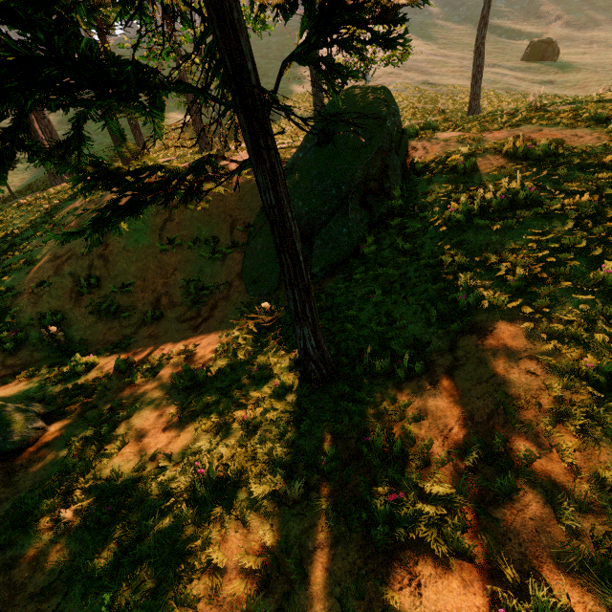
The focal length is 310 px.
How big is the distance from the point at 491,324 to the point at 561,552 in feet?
10.7

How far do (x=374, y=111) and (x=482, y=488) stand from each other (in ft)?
28.0

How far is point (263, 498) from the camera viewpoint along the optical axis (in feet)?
12.7

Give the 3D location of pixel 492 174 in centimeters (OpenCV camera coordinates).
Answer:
(468, -329, 766)

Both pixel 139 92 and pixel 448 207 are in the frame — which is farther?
pixel 448 207

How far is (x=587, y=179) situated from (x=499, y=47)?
69924 millimetres

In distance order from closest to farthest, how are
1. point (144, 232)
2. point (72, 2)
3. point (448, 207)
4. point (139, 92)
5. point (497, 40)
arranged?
point (139, 92) < point (72, 2) < point (448, 207) < point (144, 232) < point (497, 40)

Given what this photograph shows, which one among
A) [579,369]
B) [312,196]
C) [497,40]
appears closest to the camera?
[579,369]

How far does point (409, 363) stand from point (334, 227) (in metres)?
4.38

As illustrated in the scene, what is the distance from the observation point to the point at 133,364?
755 cm

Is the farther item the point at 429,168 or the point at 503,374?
the point at 429,168

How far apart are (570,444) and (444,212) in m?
5.51

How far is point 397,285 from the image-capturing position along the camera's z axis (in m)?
6.93

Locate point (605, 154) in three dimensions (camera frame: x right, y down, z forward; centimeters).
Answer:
(728, -368, 743)

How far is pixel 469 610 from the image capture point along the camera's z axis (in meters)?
2.61

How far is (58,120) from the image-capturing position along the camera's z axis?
37.3 meters

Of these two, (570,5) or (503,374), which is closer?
(503,374)

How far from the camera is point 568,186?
657 cm

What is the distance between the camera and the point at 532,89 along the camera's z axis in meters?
29.5

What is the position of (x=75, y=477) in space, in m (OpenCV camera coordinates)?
(-3.49, 2.59, 4.62)

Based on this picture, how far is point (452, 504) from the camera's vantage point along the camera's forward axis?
331 centimetres

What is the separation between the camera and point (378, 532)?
10.2 feet

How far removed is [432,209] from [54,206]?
17.5 m
